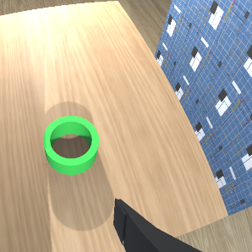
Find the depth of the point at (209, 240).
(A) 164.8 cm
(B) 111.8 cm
B
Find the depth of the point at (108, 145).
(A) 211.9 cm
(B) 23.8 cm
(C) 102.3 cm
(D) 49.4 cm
D
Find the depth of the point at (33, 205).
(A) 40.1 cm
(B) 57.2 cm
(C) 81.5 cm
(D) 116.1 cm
A
